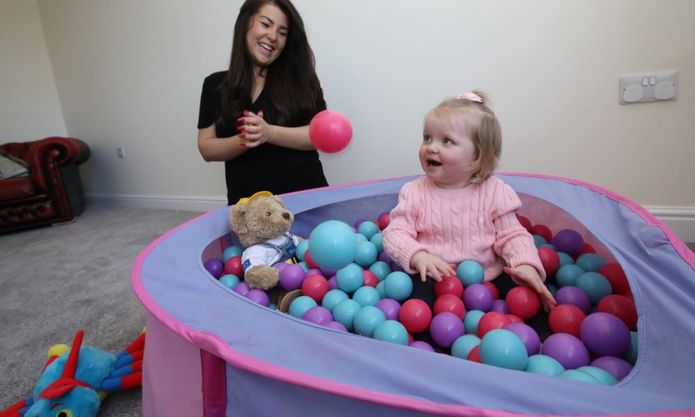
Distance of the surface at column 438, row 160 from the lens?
~70 centimetres

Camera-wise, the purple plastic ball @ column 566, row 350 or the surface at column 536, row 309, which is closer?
the purple plastic ball @ column 566, row 350

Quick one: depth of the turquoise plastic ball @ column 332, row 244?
~67 centimetres

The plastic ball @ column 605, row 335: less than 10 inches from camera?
no

